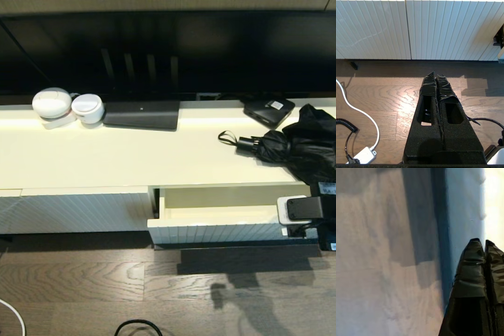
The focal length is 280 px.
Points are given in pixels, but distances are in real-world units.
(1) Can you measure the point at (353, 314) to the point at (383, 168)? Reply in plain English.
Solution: Close to 35.5 centimetres.
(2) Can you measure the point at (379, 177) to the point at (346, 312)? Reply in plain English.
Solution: Close to 33.6 centimetres.
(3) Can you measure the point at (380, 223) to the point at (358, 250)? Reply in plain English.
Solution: Close to 7.7 centimetres.
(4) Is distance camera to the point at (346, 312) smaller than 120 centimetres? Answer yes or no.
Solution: yes
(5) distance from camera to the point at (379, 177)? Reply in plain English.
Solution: About 56.3 centimetres.
